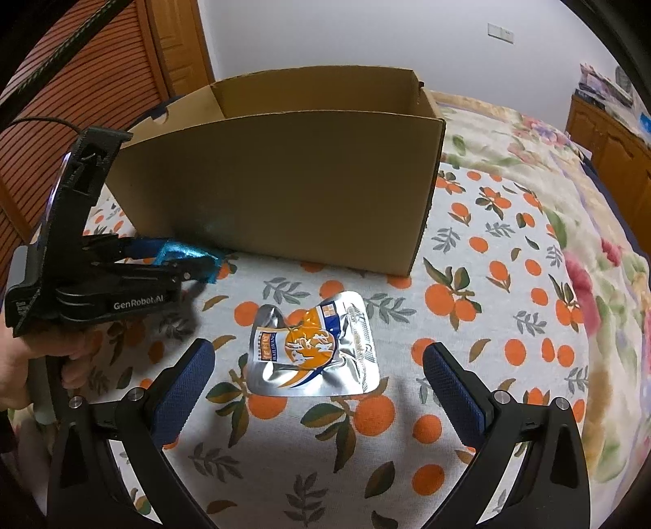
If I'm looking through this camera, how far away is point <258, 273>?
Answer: 206 millimeters
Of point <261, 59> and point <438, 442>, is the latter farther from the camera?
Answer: no
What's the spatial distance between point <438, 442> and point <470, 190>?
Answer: 276 millimeters
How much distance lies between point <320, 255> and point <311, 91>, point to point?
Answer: 252 millimeters
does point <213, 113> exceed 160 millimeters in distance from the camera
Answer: yes
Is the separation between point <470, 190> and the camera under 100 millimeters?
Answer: no
